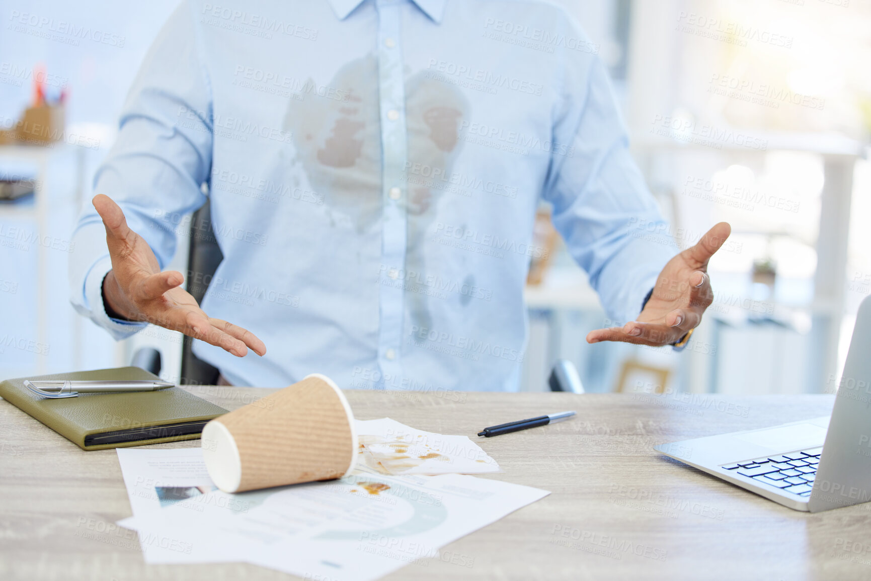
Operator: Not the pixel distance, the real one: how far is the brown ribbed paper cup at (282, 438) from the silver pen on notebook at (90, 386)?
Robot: approx. 26.2 cm
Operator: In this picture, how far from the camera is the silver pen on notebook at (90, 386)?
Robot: approx. 96.7 cm
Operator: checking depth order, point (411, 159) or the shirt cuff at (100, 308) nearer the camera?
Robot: the shirt cuff at (100, 308)
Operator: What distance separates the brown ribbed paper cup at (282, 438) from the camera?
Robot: approx. 78.8 cm
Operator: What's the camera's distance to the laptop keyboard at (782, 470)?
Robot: approx. 89.1 cm
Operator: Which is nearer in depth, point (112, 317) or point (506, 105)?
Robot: point (112, 317)
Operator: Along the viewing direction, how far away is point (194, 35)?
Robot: approx. 128.0 cm
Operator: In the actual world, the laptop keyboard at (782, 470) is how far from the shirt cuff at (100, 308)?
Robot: approx. 64.8 cm
